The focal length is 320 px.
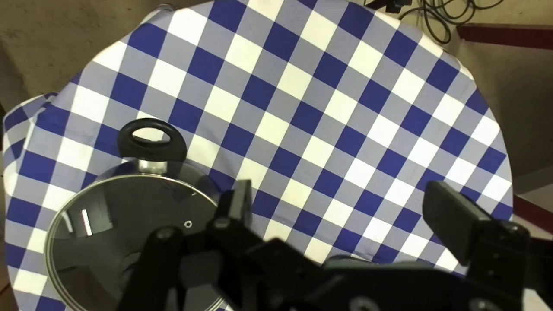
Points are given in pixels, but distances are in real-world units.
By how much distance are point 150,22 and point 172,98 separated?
10.9 centimetres

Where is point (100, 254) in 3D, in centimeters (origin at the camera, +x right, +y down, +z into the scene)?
(-23.9, 13.3, 43.0)

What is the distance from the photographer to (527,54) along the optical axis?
4.232 ft

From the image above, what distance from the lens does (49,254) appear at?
1.366ft

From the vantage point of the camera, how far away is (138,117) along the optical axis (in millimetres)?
480

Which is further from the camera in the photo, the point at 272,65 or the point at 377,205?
the point at 377,205

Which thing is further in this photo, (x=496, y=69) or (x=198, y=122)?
(x=496, y=69)

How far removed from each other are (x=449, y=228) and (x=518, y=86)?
5.112 feet

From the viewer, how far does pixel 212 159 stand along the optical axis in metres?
0.511

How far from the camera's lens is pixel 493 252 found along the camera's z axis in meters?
0.096

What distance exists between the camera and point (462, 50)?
4.155 feet

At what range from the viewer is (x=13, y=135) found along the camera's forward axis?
54.3 cm

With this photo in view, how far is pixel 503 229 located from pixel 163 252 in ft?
0.391

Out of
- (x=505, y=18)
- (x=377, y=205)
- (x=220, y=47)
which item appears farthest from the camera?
(x=505, y=18)

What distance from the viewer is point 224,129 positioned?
0.500 m

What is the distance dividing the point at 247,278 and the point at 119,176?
1.154 feet

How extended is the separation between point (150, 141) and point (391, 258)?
47.8 centimetres

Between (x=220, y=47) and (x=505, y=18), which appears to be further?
(x=505, y=18)

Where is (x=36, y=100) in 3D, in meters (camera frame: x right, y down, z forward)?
(-0.449, -0.105, 0.593)

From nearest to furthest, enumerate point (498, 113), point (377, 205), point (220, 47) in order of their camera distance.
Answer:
1. point (220, 47)
2. point (377, 205)
3. point (498, 113)

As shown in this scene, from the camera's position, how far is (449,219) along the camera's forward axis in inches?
5.42

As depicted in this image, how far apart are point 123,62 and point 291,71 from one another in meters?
0.245

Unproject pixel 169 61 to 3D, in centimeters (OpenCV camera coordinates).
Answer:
(-15.7, -13.8, 46.3)
